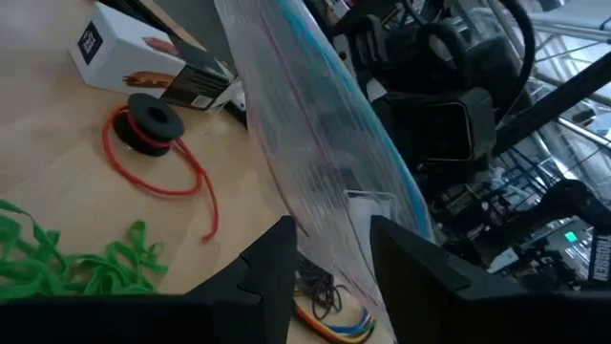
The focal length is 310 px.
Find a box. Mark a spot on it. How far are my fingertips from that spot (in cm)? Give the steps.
Where the fingertips would meet: at (336, 228), depth ≈ 11.0 cm
Box: at (130, 61), depth ≈ 34.9 cm
Ahead = object depth − fingertip depth = 34.9 − 11.0 = 23.9 cm
Right of the fingertips ≈ -21.2 cm
Down from the fingertips ≈ -14.8 cm
Total distance = √(ahead² + right² + down²) = √(23.9² + (-21.2)² + (-14.8)²) = 35.2 cm
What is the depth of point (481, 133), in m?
0.216
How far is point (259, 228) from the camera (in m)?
0.417
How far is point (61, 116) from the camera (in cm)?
29.4
